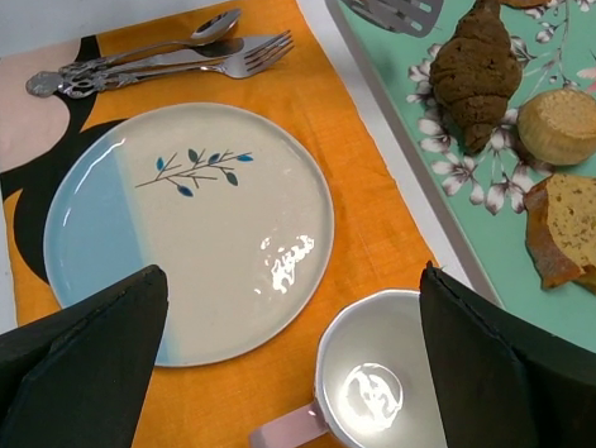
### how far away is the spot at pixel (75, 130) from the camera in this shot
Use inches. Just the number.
16.1

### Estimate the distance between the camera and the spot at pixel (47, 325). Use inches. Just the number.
3.8

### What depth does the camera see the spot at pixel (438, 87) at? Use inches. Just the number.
15.5

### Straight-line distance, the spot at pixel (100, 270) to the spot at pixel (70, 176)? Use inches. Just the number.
3.1

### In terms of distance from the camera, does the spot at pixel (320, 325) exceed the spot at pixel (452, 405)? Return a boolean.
true

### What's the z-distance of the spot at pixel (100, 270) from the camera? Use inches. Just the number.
13.9

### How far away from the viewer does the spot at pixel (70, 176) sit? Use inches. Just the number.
14.8

